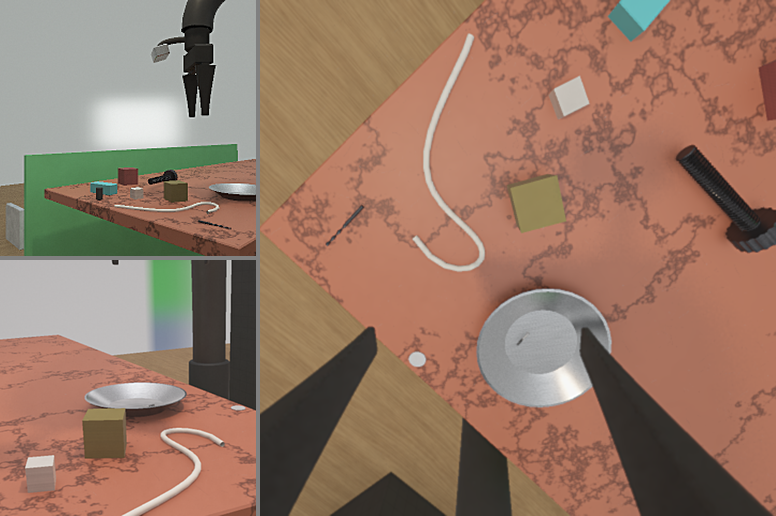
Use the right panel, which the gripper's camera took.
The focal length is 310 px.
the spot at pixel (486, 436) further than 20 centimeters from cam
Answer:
Yes.
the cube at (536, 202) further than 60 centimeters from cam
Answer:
No.
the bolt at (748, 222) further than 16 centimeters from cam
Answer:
Yes.
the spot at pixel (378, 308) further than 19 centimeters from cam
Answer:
Yes.
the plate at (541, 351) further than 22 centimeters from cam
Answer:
Yes.
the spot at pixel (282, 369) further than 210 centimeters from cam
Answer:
No.
